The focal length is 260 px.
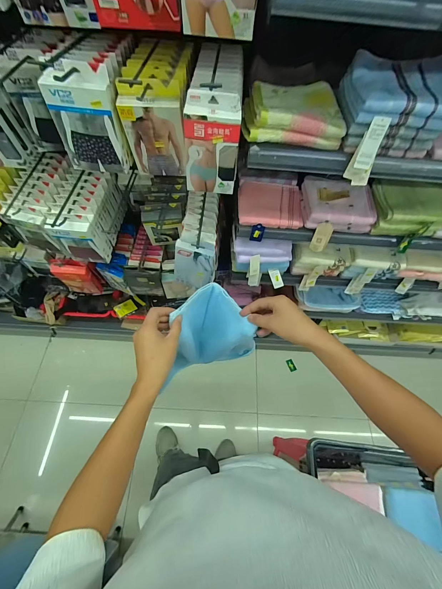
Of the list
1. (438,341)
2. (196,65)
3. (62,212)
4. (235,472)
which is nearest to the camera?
(235,472)

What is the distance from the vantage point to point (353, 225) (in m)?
0.77

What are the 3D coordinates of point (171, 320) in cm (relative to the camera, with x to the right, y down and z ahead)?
(-8.7, 4.7, 46.5)

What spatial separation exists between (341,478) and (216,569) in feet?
2.34

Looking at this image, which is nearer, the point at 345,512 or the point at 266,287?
the point at 345,512

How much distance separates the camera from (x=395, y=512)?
74.5cm

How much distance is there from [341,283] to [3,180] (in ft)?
4.20

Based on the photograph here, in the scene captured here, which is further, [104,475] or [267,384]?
[267,384]

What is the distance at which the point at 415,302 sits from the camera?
1.26 meters

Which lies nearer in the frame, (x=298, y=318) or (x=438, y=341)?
(x=298, y=318)

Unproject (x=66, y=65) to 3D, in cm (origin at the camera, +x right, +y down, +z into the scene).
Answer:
(-30.1, -44.7, 51.0)

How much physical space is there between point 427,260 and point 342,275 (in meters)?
0.33

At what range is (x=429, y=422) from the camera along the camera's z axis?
0.34m

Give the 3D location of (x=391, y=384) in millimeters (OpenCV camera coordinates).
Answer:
(240, 128, 369)

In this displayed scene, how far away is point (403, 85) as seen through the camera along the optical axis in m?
0.51

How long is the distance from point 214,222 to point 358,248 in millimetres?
500

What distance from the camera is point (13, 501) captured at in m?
1.33

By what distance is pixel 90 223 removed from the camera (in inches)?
32.34

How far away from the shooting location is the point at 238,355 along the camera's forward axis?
78.1 centimetres

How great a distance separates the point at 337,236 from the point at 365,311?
26.47 inches

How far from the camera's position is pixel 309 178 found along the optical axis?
2.698 ft

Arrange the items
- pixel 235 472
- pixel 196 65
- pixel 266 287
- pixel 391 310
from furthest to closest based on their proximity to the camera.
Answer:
pixel 391 310 → pixel 266 287 → pixel 196 65 → pixel 235 472

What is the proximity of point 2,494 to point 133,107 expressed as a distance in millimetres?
1832
